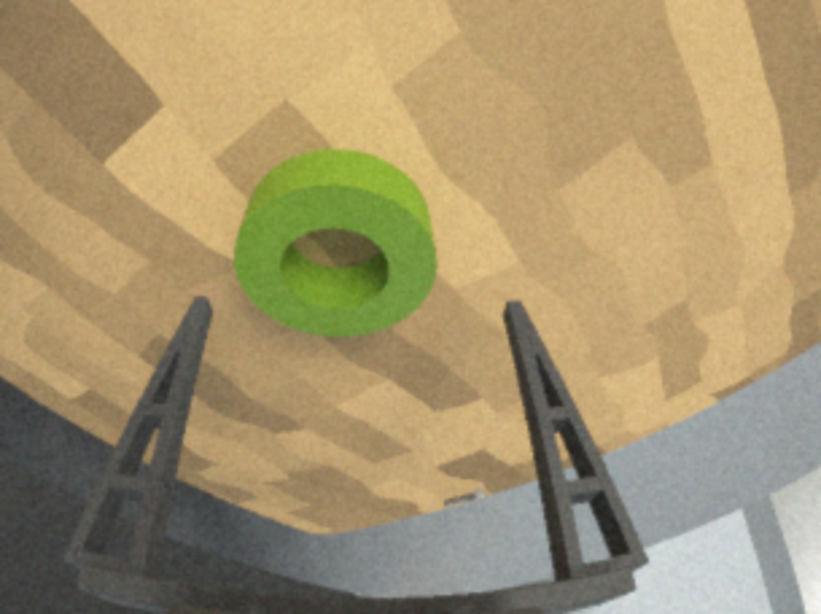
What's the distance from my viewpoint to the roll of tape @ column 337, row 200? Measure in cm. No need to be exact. Approximately 13 cm
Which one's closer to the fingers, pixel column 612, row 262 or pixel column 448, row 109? Pixel column 448, row 109
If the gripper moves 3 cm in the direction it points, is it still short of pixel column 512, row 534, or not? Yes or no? No
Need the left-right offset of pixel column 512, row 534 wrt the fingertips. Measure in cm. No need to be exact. Right 14 cm
